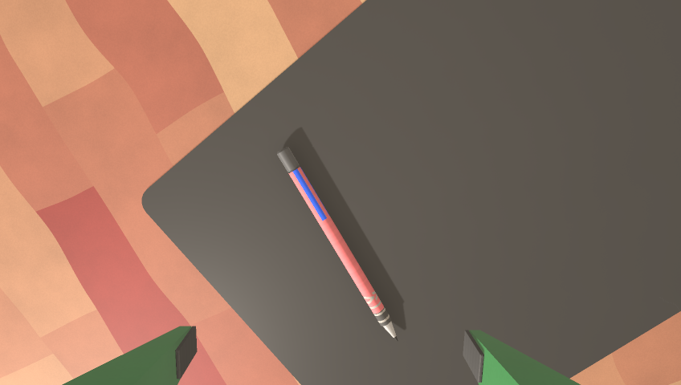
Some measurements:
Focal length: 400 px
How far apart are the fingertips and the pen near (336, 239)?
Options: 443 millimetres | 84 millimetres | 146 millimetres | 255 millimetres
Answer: 84 millimetres
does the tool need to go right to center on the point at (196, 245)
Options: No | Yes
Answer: No
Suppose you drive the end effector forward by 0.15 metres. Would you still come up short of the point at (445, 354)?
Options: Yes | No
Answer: No
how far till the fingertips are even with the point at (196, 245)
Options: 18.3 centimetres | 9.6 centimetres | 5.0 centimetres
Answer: 9.6 centimetres
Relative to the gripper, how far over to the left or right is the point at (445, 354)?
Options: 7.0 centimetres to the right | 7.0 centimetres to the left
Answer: 7.0 centimetres to the right
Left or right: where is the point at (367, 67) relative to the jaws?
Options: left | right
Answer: right
